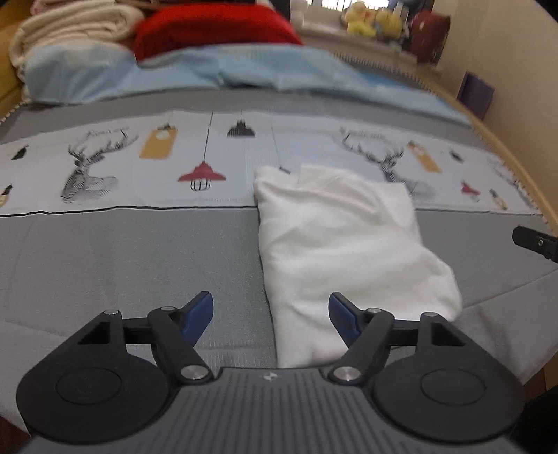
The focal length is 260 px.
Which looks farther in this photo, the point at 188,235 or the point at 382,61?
the point at 382,61

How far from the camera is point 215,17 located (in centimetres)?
56.8

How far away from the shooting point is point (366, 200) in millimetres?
347

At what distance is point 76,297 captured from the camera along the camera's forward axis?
255 mm

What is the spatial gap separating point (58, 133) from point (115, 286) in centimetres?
54.6

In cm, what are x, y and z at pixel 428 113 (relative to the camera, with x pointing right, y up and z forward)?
(59.5, 45.9, 78.5)

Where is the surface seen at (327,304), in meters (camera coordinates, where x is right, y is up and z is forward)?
(0.057, -0.072, 0.259)

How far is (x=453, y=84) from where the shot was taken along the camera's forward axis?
1.086 meters

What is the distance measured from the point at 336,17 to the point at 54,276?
7.311 ft

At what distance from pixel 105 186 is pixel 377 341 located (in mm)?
459

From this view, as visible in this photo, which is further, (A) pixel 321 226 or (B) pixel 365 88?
(B) pixel 365 88

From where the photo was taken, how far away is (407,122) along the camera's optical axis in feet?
2.279

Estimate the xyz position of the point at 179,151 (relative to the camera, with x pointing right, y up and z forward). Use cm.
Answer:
(-17.5, 15.6, 45.5)

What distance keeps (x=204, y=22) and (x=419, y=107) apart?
79.4 cm

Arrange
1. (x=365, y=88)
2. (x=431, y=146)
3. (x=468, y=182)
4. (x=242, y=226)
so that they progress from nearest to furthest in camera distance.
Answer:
1. (x=242, y=226)
2. (x=468, y=182)
3. (x=431, y=146)
4. (x=365, y=88)

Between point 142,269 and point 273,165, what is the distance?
28.0 cm

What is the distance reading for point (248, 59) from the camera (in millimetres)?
665

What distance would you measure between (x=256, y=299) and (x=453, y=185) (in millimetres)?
536

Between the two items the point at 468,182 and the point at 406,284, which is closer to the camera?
the point at 406,284

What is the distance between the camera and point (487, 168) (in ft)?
2.040

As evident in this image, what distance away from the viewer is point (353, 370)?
0.060m

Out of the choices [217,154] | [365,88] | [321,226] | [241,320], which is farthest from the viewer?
[365,88]

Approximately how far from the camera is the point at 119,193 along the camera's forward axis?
1.219 feet
